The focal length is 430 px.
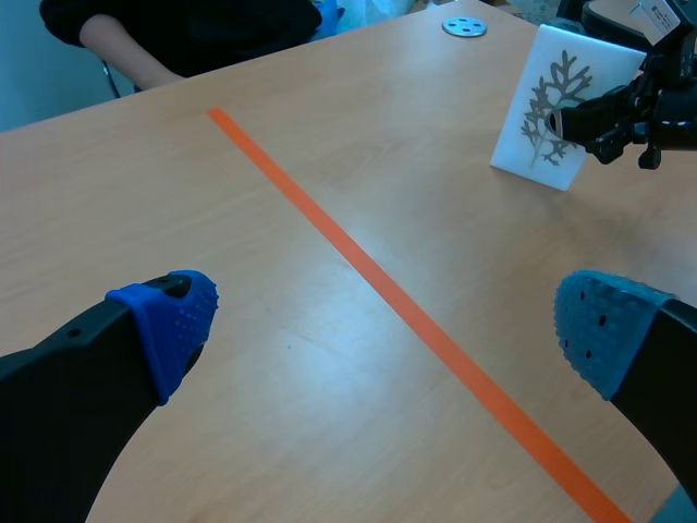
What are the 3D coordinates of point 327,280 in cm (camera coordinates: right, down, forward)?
(-2.3, 0.9, 39.0)

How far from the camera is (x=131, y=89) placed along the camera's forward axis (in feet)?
3.239

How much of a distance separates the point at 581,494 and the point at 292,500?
19.2cm

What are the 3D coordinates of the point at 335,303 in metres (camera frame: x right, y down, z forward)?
(-0.014, 0.029, 0.375)

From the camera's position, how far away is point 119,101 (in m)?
0.563

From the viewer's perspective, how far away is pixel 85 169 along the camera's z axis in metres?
0.475

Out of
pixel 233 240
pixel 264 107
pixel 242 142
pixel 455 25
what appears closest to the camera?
pixel 233 240

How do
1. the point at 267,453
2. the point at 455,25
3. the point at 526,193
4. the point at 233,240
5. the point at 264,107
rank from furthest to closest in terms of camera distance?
the point at 455,25 > the point at 264,107 > the point at 526,193 > the point at 233,240 > the point at 267,453

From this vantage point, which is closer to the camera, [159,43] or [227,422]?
[227,422]

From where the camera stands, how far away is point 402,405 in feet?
1.048

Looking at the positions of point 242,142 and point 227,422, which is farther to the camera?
point 242,142

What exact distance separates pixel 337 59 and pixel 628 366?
0.674 metres

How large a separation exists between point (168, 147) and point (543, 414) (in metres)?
0.480

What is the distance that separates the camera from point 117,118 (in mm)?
538

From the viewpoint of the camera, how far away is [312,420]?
1.018 feet

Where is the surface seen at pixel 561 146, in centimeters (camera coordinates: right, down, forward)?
(21.8, -12.9, 44.3)

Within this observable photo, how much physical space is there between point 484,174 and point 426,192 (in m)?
0.079

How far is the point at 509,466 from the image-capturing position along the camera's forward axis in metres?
0.294

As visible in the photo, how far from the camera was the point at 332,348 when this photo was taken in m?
0.347

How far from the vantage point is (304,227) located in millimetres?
431

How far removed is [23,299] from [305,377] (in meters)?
0.258

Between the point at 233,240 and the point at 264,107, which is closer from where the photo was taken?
the point at 233,240

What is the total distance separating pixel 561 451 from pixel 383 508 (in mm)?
133
